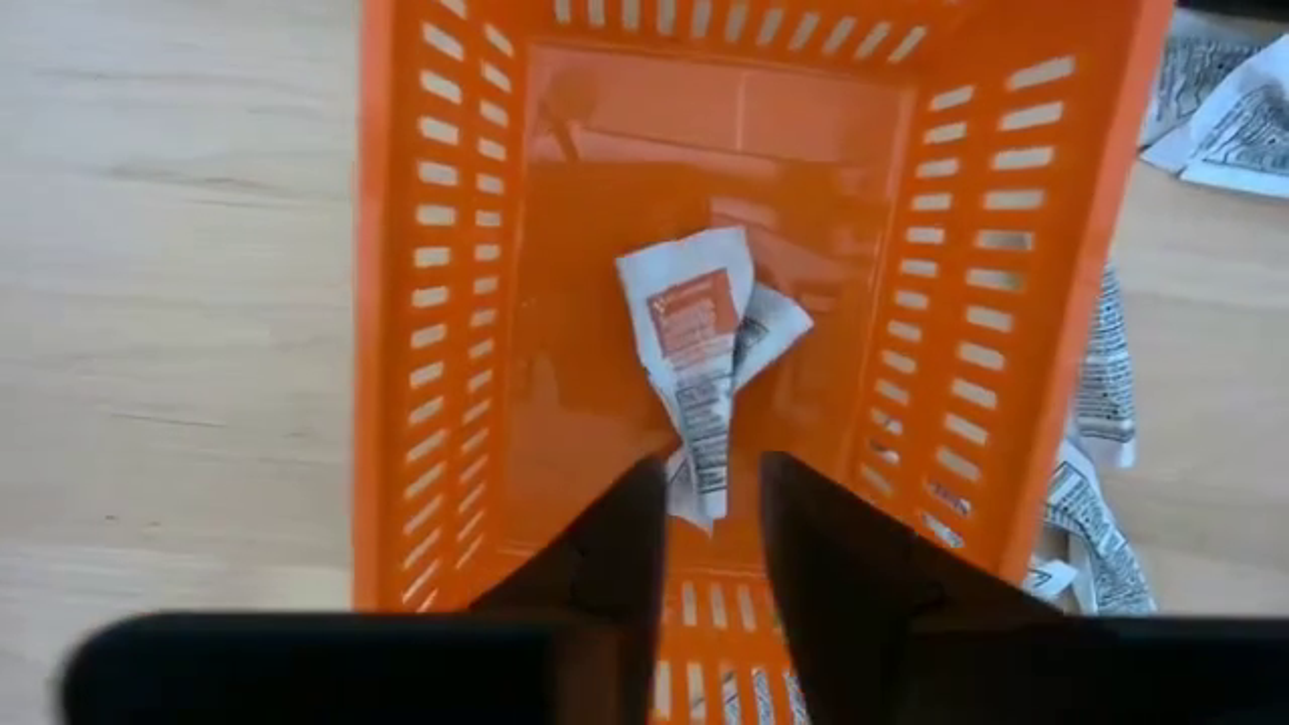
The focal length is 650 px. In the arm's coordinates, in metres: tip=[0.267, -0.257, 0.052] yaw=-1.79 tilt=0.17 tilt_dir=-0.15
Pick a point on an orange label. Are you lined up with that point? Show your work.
Orange label: at (693, 363)
Going straight down, the gripper lands at: (697, 425)
Gap right in the image ≈ -0.001 m
Gap up in the image ≈ 0.013 m
Image right, in the arm's axes = (cos(yaw), sin(yaw)) = (cos(-1.79), sin(-1.79)) = (-0.217, -0.976)
Image up, in the arm's axes = (-sin(yaw), cos(yaw)) = (0.976, -0.217)
Move = gap right × image right + gap up × image up = -0.001 × (-0.217, -0.976) + 0.013 × (0.976, -0.217) = (0.013, -0.002) m
New position = tip + move = (0.267, -0.257) + (0.013, -0.002) = (0.280, -0.259) m
Distance to move = √(0.013² + (-0.002)²) = 0.013 m
Lined up (within 0.02 m)? 0.013 < 0.02, so yes
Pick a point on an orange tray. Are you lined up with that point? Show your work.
Orange tray: at (436, 303)
Going straight down, the gripper lands at: (697, 425)
Gap right in the image ≈ -0.047 m
Gap up in the image ≈ 0.028 m
Image right, in the arm's axes = (cos(yaw), sin(yaw)) = (cos(-1.79), sin(-1.79)) = (-0.217, -0.976)
Image up, in the arm's axes = (-sin(yaw), cos(yaw)) = (0.976, -0.217)
Move = gap right × image right + gap up × image up = -0.047 × (-0.217, -0.976) + 0.028 × (0.976, -0.217) = (0.038, 0.040) m
New position = tip + move = (0.267, -0.257) + (0.038, 0.040) = (0.305, -0.217) m
Distance to move = √(0.038² + 0.040²) = 0.055 m
Lined up (within 0.02 m)? 0.055 ≥ 0.02, so no
